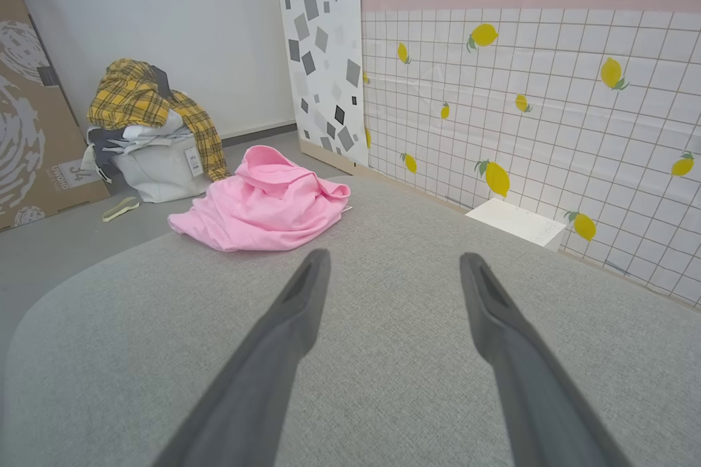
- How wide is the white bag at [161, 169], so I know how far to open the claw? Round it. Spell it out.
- Twenty-nine centimetres.
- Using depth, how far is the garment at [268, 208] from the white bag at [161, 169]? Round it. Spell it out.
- One hundred twelve centimetres.
